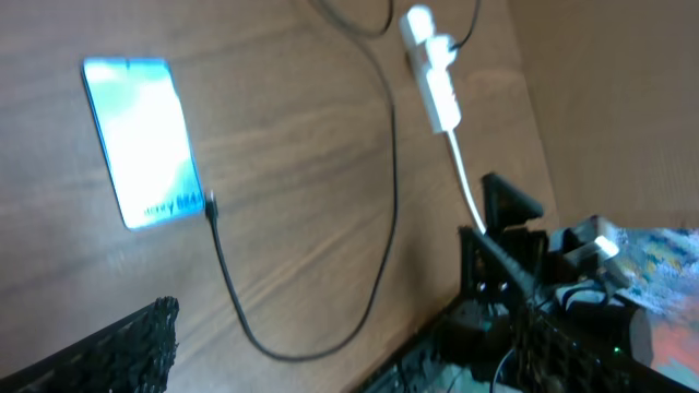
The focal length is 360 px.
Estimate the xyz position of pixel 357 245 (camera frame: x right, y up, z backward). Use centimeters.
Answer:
(1.0, -6.8, -50.5)

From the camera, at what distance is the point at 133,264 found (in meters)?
0.337

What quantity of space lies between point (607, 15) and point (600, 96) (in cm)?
16.0

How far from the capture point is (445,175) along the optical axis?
63.8 cm

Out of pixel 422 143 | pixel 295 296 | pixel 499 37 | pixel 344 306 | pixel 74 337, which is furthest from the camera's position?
pixel 499 37

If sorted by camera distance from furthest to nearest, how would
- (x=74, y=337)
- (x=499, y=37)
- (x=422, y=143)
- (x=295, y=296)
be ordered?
(x=499, y=37) → (x=422, y=143) → (x=295, y=296) → (x=74, y=337)

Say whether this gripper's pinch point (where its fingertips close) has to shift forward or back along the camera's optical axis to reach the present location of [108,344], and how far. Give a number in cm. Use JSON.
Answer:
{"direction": "back", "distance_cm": 2.4}

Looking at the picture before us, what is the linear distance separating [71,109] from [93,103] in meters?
0.018

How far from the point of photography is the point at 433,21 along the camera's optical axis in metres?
0.653

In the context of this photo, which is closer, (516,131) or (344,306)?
(344,306)

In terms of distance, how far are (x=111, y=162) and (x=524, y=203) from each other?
1.402 ft

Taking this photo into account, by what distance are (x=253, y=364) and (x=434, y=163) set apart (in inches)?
16.49

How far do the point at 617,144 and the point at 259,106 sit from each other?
0.777 m

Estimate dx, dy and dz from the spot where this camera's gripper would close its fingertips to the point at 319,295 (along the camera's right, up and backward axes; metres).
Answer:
(-0.039, -0.094, -0.365)

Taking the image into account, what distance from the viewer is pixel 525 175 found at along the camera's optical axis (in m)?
0.822

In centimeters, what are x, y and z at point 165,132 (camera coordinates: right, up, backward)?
(-18.6, 6.5, -35.5)

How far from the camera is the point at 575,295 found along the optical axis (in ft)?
1.262

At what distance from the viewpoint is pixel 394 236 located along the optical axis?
55.0cm

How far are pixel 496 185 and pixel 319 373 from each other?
320mm

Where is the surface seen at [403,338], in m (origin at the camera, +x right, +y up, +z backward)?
(0.081, -0.218, -0.545)

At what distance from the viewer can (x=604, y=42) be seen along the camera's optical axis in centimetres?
73.5

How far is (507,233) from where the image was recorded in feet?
1.399

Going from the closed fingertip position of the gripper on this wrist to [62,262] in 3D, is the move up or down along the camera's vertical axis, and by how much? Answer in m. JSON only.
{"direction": "down", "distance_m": 0.023}

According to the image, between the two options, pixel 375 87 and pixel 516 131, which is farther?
pixel 516 131

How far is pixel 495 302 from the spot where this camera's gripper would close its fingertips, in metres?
0.293

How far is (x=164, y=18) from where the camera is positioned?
1.212ft
